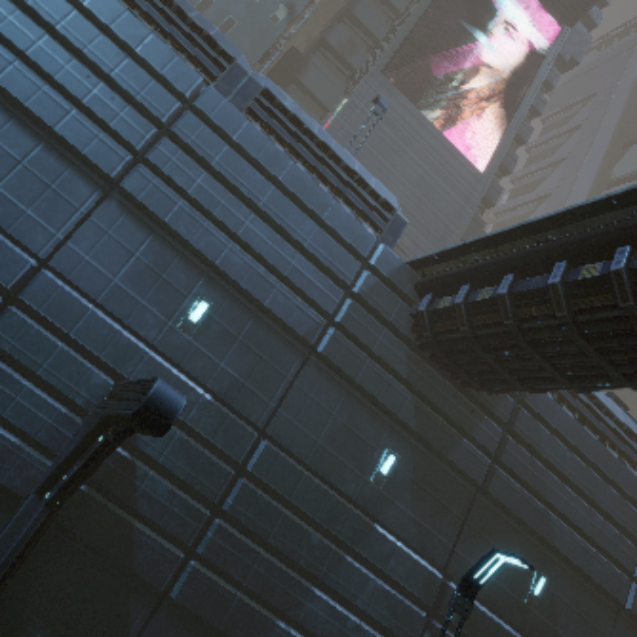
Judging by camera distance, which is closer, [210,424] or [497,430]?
[210,424]

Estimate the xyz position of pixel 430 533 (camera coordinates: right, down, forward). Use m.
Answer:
(2.71, 5.21, 15.98)

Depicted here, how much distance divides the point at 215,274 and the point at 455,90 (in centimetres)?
4678

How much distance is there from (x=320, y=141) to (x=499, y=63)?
3866cm

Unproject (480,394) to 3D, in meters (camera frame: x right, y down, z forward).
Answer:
(4.29, 1.94, 17.09)

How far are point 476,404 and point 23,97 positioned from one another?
44.3 ft

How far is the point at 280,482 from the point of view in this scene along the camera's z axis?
13891mm

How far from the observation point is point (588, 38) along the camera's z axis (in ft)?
151

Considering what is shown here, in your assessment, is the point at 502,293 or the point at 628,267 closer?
the point at 628,267

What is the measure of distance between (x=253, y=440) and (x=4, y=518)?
16.6ft

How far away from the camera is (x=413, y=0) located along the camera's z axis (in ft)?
120

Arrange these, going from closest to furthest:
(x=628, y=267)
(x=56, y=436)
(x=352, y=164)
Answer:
(x=628, y=267) < (x=56, y=436) < (x=352, y=164)

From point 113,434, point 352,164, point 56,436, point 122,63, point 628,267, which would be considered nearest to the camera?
point 113,434

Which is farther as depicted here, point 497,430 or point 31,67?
point 497,430

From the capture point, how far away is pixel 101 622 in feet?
39.3

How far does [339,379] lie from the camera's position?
15.2 meters

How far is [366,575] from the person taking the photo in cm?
1469

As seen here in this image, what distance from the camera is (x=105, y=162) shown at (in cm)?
1268

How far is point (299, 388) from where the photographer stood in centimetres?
1463

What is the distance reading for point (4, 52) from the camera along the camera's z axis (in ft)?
38.9

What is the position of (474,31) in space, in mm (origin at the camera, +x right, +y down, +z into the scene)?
(15481, -28931, 59339)

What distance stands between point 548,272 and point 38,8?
12.3 metres

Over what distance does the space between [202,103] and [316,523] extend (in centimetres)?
1009
